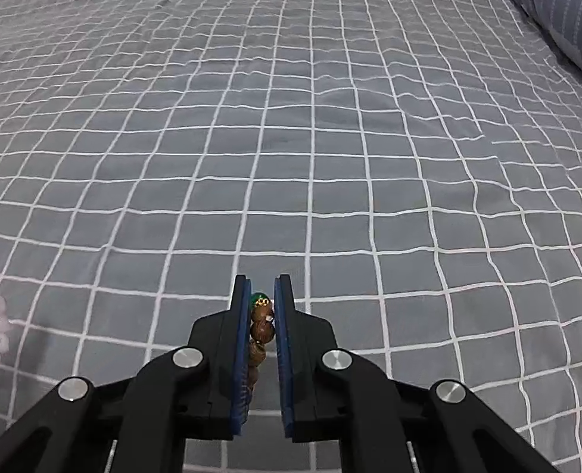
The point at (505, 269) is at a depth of 25 centimetres.
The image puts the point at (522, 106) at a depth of 40 centimetres.
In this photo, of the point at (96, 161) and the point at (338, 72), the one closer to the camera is the point at (96, 161).
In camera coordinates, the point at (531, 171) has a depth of 32 centimetres.
